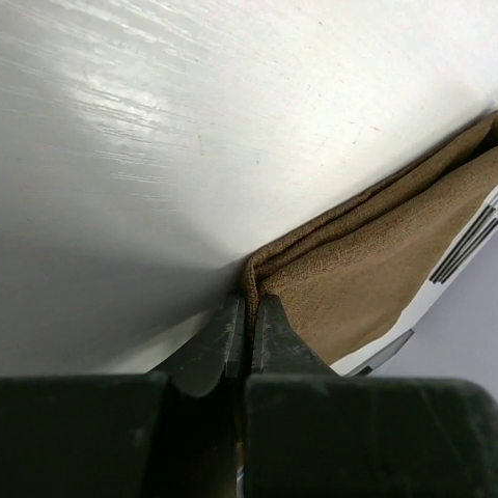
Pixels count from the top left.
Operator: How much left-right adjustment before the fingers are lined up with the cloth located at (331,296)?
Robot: right by 3.5 cm
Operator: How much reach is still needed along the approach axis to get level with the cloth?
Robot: 2.5 cm
